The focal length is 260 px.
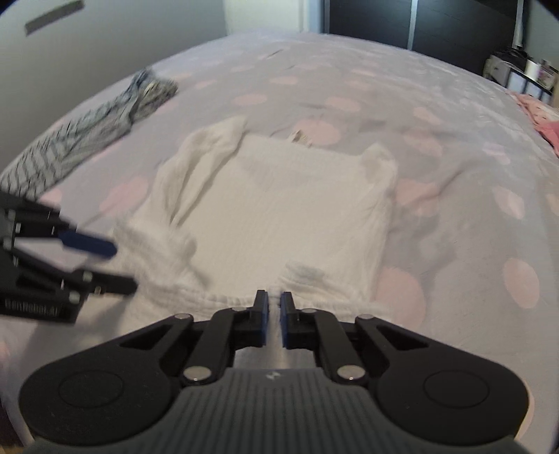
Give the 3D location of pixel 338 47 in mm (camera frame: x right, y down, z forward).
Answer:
(249, -748, 825)

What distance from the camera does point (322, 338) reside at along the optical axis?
74 millimetres

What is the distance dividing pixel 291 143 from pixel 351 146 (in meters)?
0.09

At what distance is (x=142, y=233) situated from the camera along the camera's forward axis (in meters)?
0.18

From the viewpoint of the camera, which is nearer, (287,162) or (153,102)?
(287,162)

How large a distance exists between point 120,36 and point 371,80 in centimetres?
172.8

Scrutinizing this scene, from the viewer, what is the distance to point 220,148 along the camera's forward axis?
324 millimetres

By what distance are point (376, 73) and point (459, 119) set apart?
0.977ft

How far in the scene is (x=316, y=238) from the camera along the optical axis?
24.6 centimetres

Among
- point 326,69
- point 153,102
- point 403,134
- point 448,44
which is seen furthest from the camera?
point 448,44

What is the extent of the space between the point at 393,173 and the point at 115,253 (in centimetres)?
28.1

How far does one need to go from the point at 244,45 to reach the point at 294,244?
1.04 metres

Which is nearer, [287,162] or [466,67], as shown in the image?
[287,162]

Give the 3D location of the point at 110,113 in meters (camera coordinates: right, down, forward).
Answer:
(-0.344, -0.254, 0.423)

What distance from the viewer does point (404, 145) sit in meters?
0.35

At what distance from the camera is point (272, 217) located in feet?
0.86

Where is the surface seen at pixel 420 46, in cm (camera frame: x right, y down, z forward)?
(117.2, -152.7, 146.2)

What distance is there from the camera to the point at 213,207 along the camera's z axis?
0.903 feet

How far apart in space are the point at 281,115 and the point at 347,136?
12.1 cm

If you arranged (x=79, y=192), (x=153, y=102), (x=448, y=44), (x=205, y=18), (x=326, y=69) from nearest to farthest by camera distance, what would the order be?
(x=79, y=192)
(x=153, y=102)
(x=326, y=69)
(x=448, y=44)
(x=205, y=18)

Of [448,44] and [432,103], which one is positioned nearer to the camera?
[432,103]

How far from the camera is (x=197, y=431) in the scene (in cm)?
3.9

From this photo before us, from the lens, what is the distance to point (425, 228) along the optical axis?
0.25 metres
